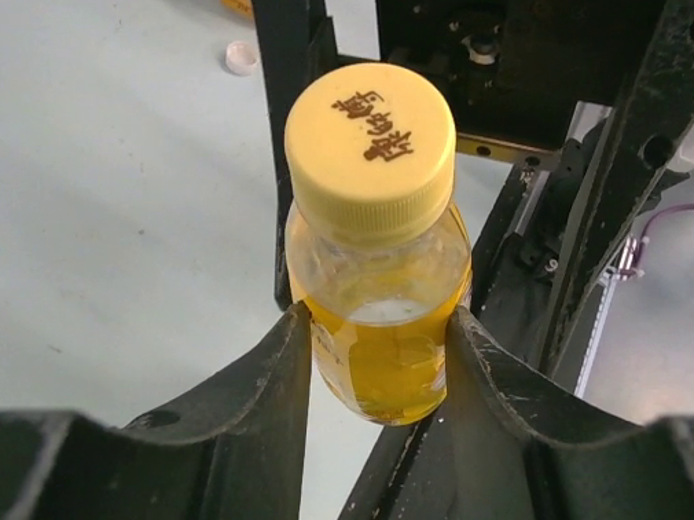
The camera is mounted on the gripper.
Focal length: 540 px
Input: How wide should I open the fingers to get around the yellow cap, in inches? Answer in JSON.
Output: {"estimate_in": 1.1}
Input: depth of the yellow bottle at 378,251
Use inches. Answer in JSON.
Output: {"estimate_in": 3.9}
